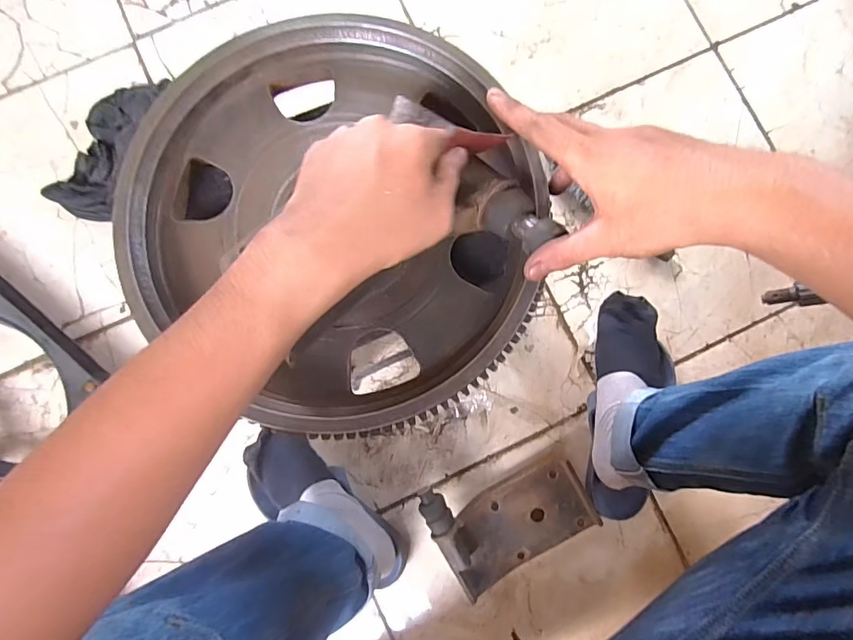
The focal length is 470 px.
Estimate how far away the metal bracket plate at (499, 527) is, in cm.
62.8
